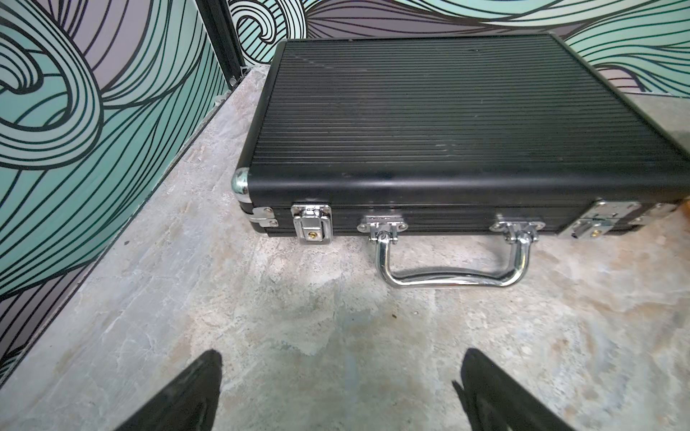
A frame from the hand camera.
Would the gripper still be short of the black ribbed case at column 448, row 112 after advancing 300 mm in the direction it points?
no
to point at the black ribbed case how must the gripper move in left right and up down
Reply in plain English.
It needs 83 mm right and 73 mm up.
